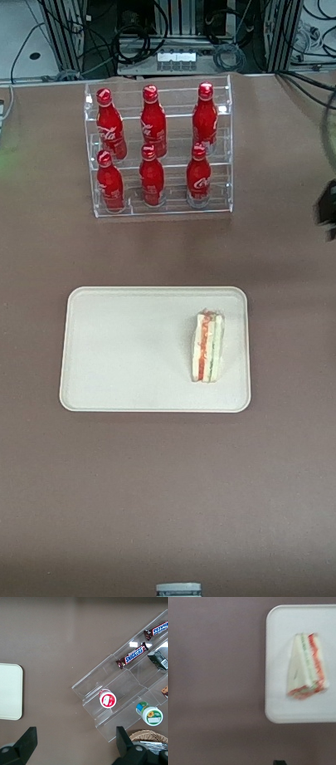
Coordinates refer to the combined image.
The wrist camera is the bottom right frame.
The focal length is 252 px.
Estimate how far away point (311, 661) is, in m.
0.524
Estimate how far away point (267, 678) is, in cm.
57.3
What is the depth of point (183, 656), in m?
0.570
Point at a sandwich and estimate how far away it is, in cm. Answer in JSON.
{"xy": [307, 666], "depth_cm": 52.0}
